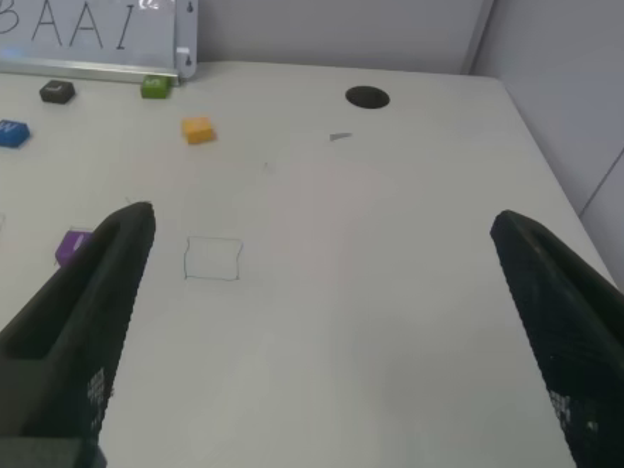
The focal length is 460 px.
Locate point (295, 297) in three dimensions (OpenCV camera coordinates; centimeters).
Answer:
(-1.5, 5.3, 38.1)

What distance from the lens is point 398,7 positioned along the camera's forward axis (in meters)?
0.641

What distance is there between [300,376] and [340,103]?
1.271ft

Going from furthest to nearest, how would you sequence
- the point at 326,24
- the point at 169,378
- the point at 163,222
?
the point at 326,24, the point at 163,222, the point at 169,378

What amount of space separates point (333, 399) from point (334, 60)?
52.2cm

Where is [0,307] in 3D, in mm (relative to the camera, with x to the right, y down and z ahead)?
(-247, 58, 348)

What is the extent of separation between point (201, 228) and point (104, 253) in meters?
0.340

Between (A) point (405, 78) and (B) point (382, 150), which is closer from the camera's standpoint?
(B) point (382, 150)

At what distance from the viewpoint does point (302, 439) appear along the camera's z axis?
0.989 ft

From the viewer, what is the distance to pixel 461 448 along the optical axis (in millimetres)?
307

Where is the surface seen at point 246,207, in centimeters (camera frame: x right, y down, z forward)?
(-6.5, -2.7, 45.2)

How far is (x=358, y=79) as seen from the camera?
0.653m

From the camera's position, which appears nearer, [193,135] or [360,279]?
[360,279]

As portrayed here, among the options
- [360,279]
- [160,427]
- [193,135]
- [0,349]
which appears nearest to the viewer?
[0,349]

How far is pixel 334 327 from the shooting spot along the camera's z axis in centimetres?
36.4

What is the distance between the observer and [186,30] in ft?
1.934

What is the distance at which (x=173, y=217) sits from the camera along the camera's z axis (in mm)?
434

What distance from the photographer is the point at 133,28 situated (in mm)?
586

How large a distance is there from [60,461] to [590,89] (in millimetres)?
576

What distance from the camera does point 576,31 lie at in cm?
52.2

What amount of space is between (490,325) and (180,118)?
41.3cm

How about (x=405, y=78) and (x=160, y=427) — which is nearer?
(x=160, y=427)

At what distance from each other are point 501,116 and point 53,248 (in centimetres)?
55.1
